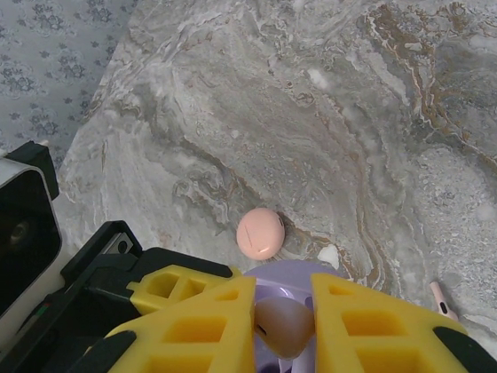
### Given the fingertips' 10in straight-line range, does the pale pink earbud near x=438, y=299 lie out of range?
no

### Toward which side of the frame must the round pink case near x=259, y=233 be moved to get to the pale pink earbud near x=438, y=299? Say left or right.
right

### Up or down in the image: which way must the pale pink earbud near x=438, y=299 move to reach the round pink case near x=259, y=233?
up

